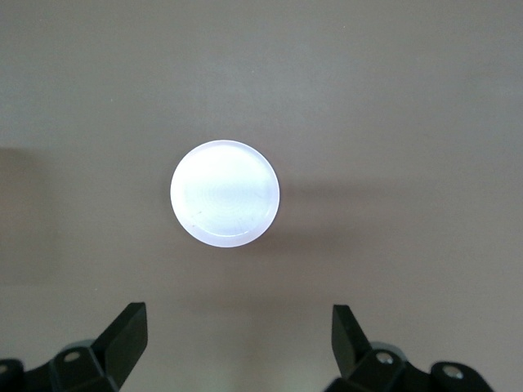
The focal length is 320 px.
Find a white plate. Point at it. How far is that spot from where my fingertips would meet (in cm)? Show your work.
Where the fingertips would meet: pixel (242, 312), depth ≈ 16.4 cm
White plate: pixel (224, 185), depth ≈ 54.8 cm
Ahead = object depth − fingertip depth = 54.8 − 16.4 = 38.4 cm
Right of the fingertips ≈ -5.7 cm
Down from the fingertips ≈ -8.0 cm
Total distance = √(ahead² + right² + down²) = √(38.4² + (-5.7)² + (-8.0)²) = 39.6 cm
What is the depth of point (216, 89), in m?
0.52
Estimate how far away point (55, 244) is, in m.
0.58
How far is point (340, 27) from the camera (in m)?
0.50
